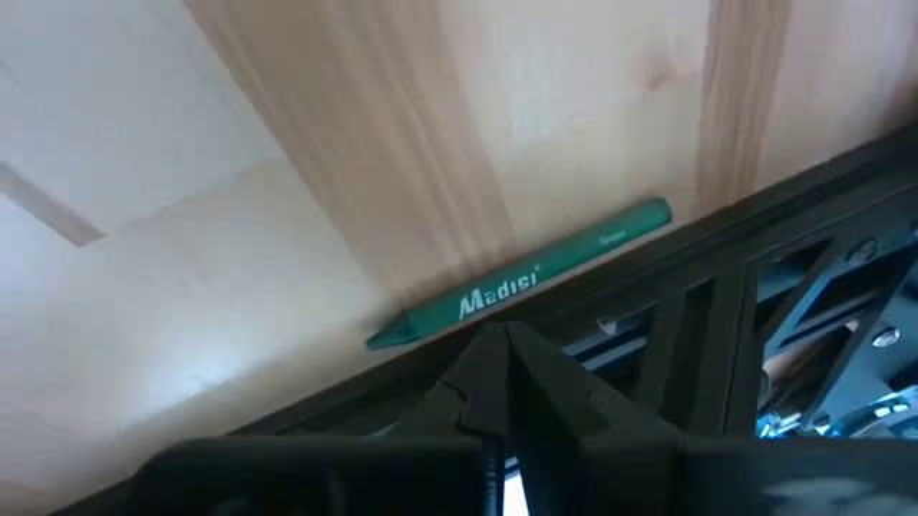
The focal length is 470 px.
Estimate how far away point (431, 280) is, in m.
0.124
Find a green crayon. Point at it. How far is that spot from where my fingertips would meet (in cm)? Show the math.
Where the fingertips would meet: at (506, 341), depth ≈ 10.9 cm
Green crayon: at (519, 290), depth ≈ 12.7 cm
Forward = object depth - fingertip depth = 12.7 - 10.9 = 1.8 cm
Right of the fingertips ≈ 0.6 cm
Down from the fingertips ≈ -1.1 cm
Distance = √(forward² + right² + down²) = √(1.8² + 0.6² + (-1.1)²) = 2.2 cm
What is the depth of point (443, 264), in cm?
12.1
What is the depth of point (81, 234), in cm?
8.8
